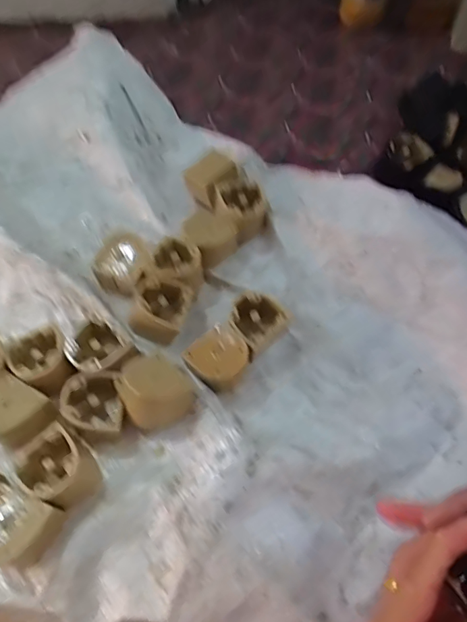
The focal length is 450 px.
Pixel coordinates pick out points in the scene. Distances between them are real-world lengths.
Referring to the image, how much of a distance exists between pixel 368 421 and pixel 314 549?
0.108 meters

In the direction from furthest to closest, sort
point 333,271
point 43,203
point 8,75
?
point 8,75, point 43,203, point 333,271

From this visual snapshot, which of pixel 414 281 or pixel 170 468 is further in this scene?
pixel 414 281

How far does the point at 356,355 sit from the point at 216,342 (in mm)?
131

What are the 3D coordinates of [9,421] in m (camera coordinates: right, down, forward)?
(-0.174, 0.086, 0.353)

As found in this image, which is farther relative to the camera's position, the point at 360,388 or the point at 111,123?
the point at 111,123

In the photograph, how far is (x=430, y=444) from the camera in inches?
14.65

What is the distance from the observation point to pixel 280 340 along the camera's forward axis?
1.387 feet

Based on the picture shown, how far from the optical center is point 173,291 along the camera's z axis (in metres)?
0.412

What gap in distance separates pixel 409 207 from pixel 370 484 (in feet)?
0.786

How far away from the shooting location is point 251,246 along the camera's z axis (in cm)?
47.3

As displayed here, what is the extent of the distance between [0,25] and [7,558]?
741 millimetres

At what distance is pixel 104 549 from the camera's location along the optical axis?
1.096 ft

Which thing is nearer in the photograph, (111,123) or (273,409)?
(273,409)

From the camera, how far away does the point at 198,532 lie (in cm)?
32.1

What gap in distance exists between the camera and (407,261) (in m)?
0.404

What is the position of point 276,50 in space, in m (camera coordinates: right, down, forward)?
(0.061, -0.371, 0.647)

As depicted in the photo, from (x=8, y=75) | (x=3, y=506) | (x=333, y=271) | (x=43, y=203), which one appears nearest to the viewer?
(x=3, y=506)

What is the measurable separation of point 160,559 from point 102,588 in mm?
48

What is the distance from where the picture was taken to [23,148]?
1.769 ft

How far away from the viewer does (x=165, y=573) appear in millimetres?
317

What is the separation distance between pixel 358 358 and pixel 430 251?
11.2cm

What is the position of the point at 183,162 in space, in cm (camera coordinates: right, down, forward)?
(-5.9, -17.6, 53.7)
